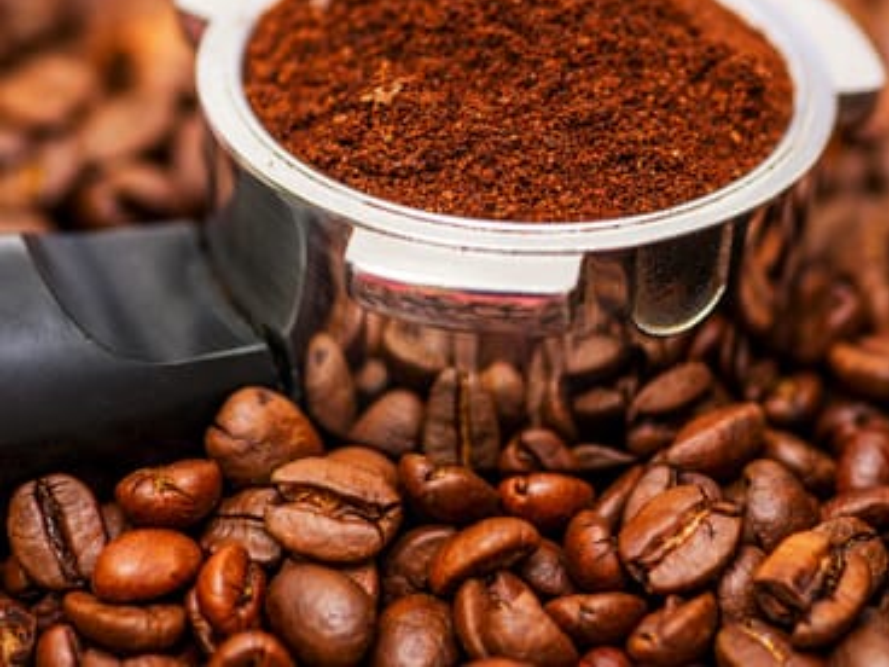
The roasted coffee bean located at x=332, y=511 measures 1 cm across.
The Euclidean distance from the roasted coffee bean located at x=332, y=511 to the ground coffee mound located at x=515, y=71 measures 5 cm.
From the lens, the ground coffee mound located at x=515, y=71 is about 23 cm away.
